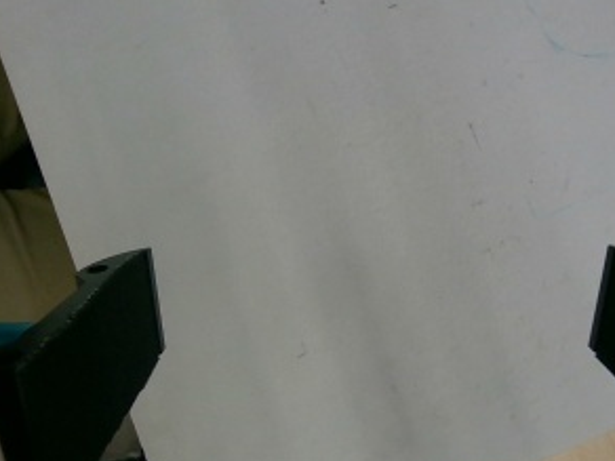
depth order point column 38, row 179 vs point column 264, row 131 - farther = point column 38, row 179
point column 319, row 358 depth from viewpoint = 9.9 inches
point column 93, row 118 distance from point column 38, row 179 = 11.5 inches
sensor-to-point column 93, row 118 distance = 10.6 inches
